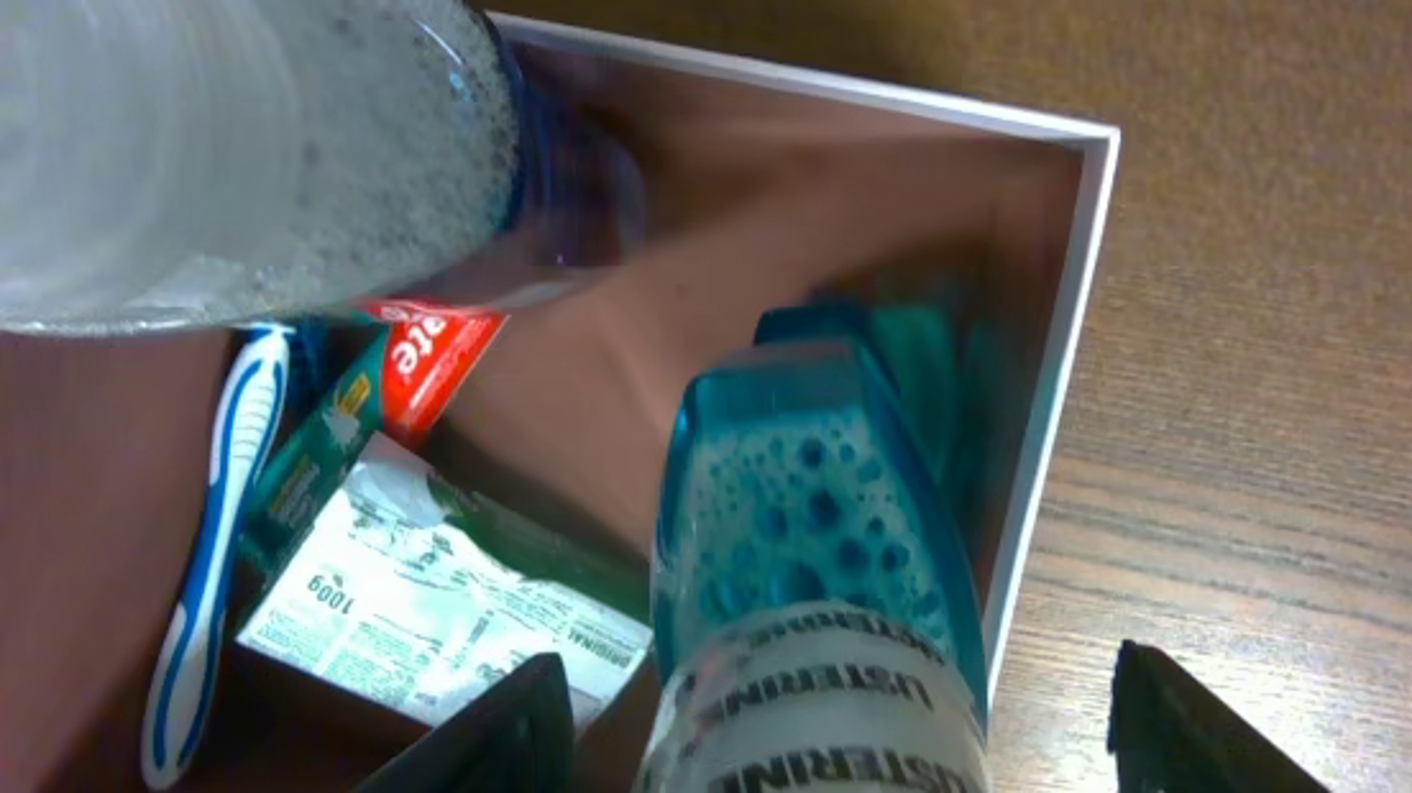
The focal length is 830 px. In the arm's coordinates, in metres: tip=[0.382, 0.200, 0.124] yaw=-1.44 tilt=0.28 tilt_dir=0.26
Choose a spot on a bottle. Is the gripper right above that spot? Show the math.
Bottle: at (274, 118)
Where the gripper would land: (832, 451)
Error right in the picture ≈ -0.056 m
Error up in the picture ≈ 0.064 m
Picture right, in the arm's axes = (cos(yaw), sin(yaw)) = (cos(-1.44), sin(-1.44)) = (0.130, -0.991)
Picture up, in the arm's axes = (-sin(yaw), cos(yaw)) = (0.991, 0.130)
Move = error right · picture right + error up · picture up = -0.056 · (0.130, -0.991) + 0.064 · (0.991, 0.130) = (0.056, 0.064) m
Target = tip + move = (0.382, 0.200) + (0.056, 0.064) = (0.438, 0.264) m
Length of the move = √(0.056² + 0.064²) = 0.085 m
Lined up (within 0.02 m)? 0.085 ≥ 0.02, so no
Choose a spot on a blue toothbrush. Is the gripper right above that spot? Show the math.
Blue toothbrush: at (259, 377)
Where the gripper would land: (832, 451)
Error right in the picture ≈ -0.140 m
Error up in the picture ≈ 0.021 m
Picture right, in the arm's axes = (cos(yaw), sin(yaw)) = (cos(-1.44), sin(-1.44)) = (0.130, -0.991)
Picture up, in the arm's axes = (-sin(yaw), cos(yaw)) = (0.991, 0.130)
Move = error right · picture right + error up · picture up = -0.140 · (0.130, -0.991) + 0.021 · (0.991, 0.130) = (0.003, 0.141) m
Target = tip + move = (0.382, 0.200) + (0.003, 0.141) = (0.385, 0.341) m
Length of the move = √(0.003² + 0.141²) = 0.141 m
Lined up (within 0.02 m)? 0.141 ≥ 0.02, so no
